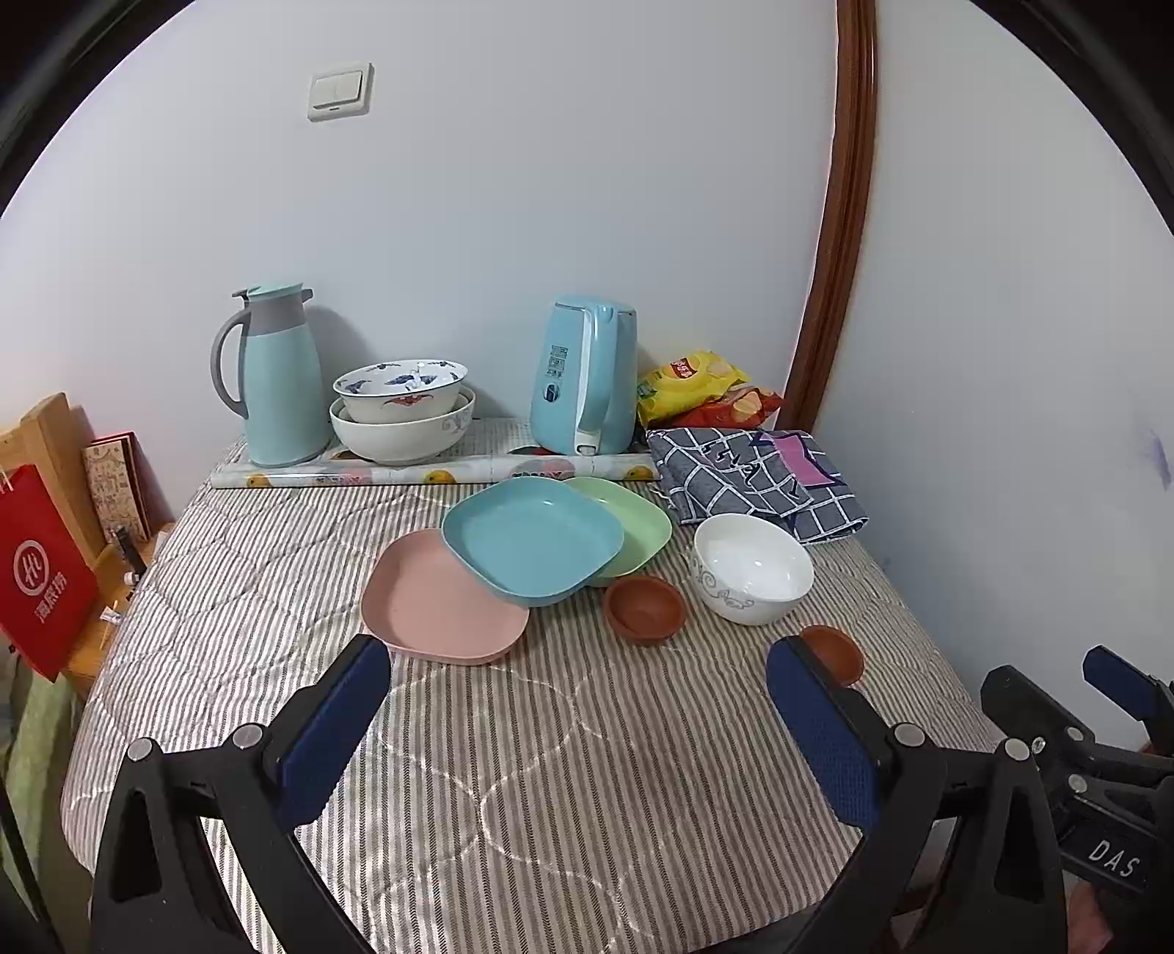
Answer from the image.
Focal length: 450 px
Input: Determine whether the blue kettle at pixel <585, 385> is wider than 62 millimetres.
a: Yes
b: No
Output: a: Yes
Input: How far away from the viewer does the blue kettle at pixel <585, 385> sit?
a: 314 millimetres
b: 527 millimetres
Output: b: 527 millimetres
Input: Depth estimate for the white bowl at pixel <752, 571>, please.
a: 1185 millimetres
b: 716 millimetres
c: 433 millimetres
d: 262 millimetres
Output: c: 433 millimetres
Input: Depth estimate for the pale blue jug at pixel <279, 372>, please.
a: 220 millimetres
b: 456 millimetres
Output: b: 456 millimetres
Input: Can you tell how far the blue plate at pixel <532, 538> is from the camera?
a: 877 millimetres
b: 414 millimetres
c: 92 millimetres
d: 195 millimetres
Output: b: 414 millimetres
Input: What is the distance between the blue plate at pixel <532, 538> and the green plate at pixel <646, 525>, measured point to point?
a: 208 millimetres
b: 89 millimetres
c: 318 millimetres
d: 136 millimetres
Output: d: 136 millimetres
